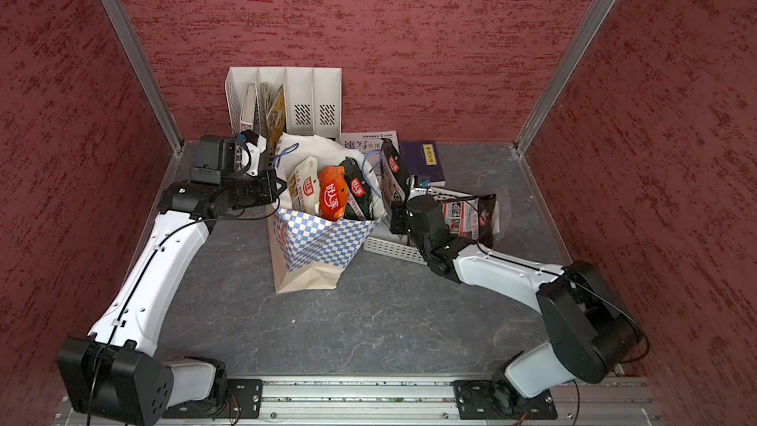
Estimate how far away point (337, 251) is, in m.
0.80
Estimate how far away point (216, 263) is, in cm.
95.6
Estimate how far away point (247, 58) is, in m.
1.03
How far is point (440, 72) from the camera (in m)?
1.06
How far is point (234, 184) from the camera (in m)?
0.63
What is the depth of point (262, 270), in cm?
94.3
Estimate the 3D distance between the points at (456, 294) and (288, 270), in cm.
43.3
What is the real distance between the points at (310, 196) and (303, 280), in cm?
20.4
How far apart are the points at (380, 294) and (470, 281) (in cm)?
31.8
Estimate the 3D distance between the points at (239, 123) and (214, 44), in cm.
24.8
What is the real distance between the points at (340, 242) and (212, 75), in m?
0.65
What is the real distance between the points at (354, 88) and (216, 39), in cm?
41.4
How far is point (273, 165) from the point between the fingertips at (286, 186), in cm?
5.3
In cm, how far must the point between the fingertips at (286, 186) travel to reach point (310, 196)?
8.0
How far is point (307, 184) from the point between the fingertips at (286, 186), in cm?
9.0
